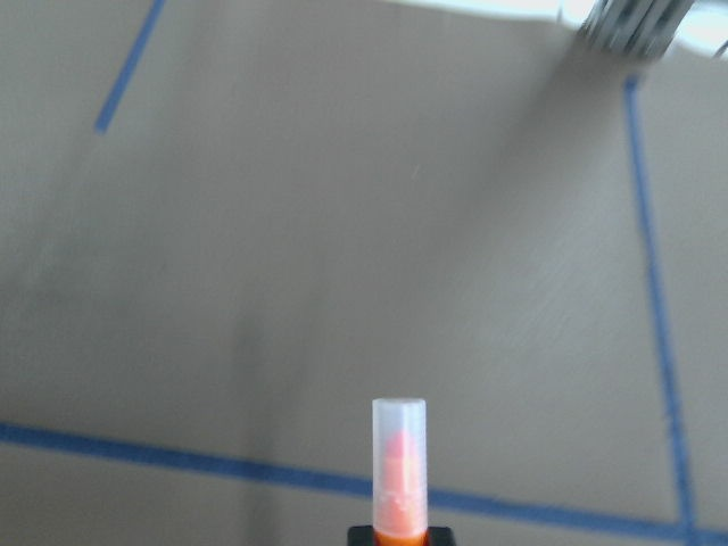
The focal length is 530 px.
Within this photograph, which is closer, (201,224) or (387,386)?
(387,386)

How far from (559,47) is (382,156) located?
0.166m

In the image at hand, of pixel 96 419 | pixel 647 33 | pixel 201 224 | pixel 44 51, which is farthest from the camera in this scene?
pixel 647 33

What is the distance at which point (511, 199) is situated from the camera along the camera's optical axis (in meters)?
0.331

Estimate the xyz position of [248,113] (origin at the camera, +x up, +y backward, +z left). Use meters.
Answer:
(0.107, -0.346, 0.076)

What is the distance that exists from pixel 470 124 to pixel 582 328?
0.151 m

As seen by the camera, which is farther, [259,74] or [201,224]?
[259,74]

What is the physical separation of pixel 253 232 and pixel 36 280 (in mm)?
120

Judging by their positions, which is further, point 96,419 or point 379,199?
point 379,199

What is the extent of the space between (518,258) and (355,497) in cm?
16.2

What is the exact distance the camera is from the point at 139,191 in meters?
0.318

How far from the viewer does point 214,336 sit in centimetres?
28.4

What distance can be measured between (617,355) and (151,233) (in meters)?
0.272

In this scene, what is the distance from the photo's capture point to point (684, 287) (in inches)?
12.32

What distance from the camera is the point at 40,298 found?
0.940 feet

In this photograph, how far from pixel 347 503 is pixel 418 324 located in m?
0.099

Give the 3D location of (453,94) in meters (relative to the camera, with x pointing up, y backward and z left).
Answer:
(0.124, -0.362, -0.061)

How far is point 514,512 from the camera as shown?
0.842 ft

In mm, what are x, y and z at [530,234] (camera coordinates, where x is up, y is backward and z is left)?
(25, -321, -101)

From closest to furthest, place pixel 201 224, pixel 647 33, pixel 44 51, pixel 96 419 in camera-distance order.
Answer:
pixel 96 419 → pixel 201 224 → pixel 44 51 → pixel 647 33

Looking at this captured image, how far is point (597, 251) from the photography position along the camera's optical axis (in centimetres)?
31.9

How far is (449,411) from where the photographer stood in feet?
0.903

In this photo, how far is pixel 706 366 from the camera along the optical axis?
0.293 m
